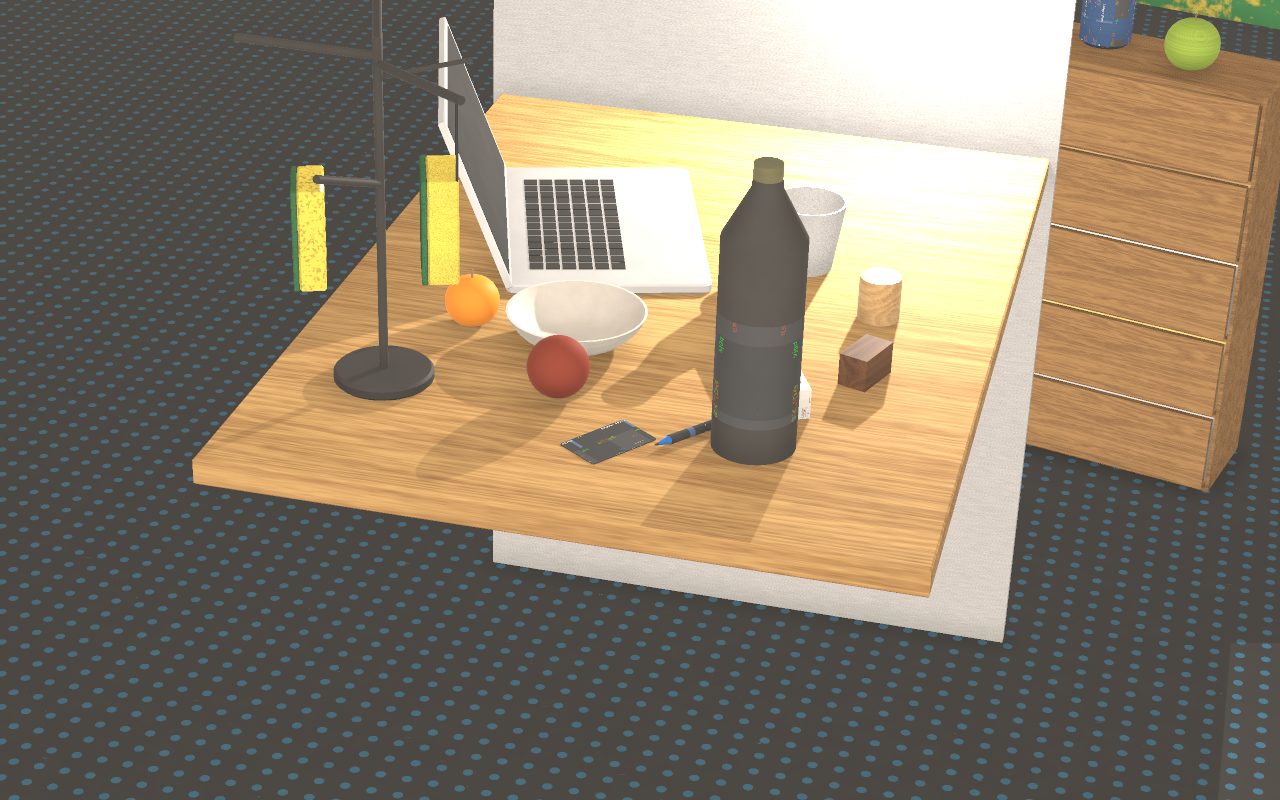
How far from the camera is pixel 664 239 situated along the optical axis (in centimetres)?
300.7

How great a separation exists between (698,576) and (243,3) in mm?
2753

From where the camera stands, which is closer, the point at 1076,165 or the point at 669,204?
the point at 669,204

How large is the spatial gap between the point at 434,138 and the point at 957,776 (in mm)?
2341

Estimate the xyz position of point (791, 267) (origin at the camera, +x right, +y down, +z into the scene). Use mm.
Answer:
(147, -129, 2460)

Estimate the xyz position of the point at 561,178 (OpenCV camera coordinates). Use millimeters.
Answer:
(-98, -277, 3162)

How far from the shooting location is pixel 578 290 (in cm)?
283.7

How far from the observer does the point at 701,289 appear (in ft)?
9.521

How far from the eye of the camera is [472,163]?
2.892m

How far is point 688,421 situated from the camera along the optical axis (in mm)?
2633

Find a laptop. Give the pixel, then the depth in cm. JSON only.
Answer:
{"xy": [572, 209], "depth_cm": 307.8}

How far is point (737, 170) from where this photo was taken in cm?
323.2

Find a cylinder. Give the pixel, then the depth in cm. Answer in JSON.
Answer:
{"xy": [879, 296], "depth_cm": 282.5}

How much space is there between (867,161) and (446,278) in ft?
2.972

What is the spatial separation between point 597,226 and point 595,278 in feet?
0.473

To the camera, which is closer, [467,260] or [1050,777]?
[467,260]

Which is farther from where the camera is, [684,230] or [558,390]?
[684,230]

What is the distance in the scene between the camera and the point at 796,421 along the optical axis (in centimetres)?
256.4

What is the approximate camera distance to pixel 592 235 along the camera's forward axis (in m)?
3.011
